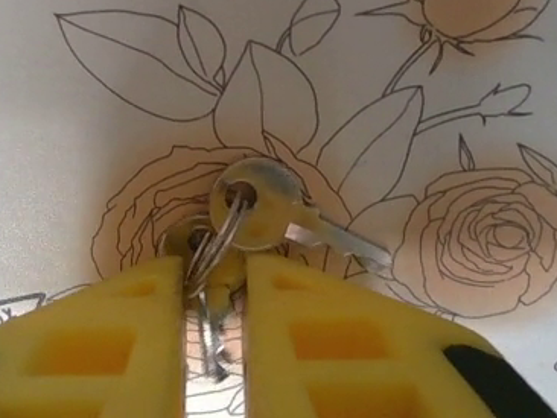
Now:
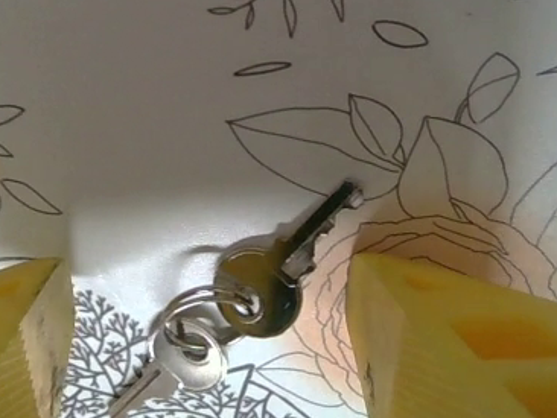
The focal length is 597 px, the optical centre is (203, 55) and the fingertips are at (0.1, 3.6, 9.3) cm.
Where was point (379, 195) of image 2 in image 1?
[195, 117]
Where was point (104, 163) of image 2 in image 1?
out of view
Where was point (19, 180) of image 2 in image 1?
out of view
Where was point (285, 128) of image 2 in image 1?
[112, 31]
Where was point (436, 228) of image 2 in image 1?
[245, 162]
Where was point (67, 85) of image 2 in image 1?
out of view
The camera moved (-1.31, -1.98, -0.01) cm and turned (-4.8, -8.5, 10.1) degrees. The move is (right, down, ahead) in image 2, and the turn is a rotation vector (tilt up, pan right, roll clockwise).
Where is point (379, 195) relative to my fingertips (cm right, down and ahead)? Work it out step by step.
Same point in image 1: (195, 117)
Lens distortion: small
Corrected for the turn = (195, 117) rotated by (4.8, 8.5, -10.1) degrees = (290, 60)
Parallax in y = 60 - 195 = -135 px
Pixels from centre = 60 - 55 = 5 px
Depth = (focal length * move down - pixels from centre * move ahead) / parallax = (597 * (-1.98) - 5 * (-0.01)) / (-135) = (-1182.06 - (-0.05)) / (-135) = -1182.01 / (-135) = 8.8 cm
Right of the camera = (x - centre x) * depth / focal length = (379 - 203) * 8.8 / 597 = 2.6 cm
Down from the camera = (y - centre y) * depth / focal length = (195 - 55) * 8.8 / 597 = 2.1 cm
From the fingertips = (right, down, depth) - fingertips = (2.6, 2.1, 8.8) - (0.1, 3.6, 9.3) = (2.5, -1.5, -0.5) cm
Between the fingers? maybe
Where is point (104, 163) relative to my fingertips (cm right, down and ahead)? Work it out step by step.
Same point in image 1: out of view, so can't triangulate
Depth ≈ 9.1 cm
Right of the camera = (x - centre x) * depth / focal length = (104 - 203) * 9.1 / 597 = -1.5 cm
Down from the camera = (y - centre y) * depth / focal length = (163 - 55) * 9.1 / 597 = 1.6 cm
From the fingertips = (right, down, depth) - fingertips = (-1.5, 1.6, 9.1) - (0.1, 3.6, 9.3) = (-1.6, -2.0, -0.2) cm
Between the fingers? no
